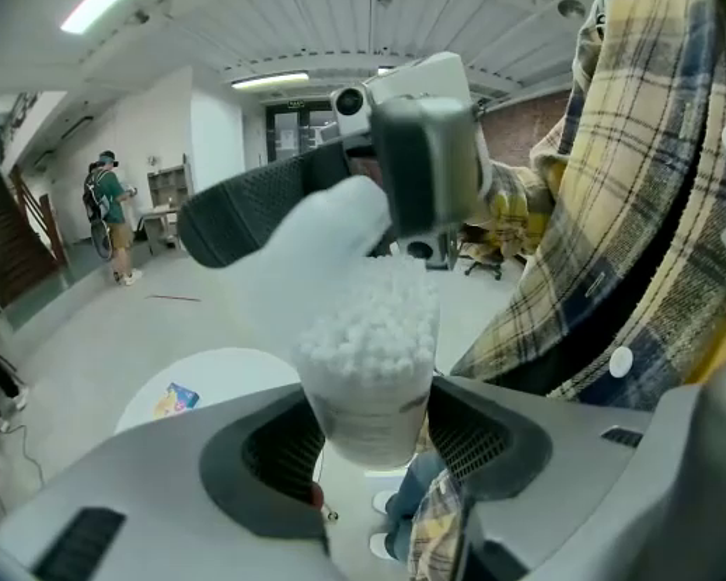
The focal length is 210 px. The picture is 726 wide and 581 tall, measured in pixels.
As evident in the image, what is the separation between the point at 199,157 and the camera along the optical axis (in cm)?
236.9

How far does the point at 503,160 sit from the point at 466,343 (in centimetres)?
373.1

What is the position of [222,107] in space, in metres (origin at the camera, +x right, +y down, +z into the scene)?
(-2.379, -2.971, 2.445)

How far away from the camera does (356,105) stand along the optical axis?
0.117 metres

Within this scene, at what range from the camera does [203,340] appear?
4.527 feet

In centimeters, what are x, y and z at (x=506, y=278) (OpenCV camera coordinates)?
(176.5, -13.1, 229.4)

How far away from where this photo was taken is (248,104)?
3209mm

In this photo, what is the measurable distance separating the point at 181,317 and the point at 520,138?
5192 mm

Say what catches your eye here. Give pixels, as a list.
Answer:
- clear cotton swab container (367, 441)

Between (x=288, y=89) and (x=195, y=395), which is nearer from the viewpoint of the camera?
(x=195, y=395)

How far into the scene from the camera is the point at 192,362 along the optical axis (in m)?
0.468

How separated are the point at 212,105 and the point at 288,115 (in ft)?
7.018

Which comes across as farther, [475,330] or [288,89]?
[288,89]

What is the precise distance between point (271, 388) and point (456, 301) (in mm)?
1843

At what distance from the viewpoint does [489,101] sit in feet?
9.664

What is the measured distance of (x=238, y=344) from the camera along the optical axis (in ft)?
4.548

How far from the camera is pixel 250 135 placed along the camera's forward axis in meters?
3.699

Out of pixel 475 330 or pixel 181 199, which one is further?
pixel 181 199
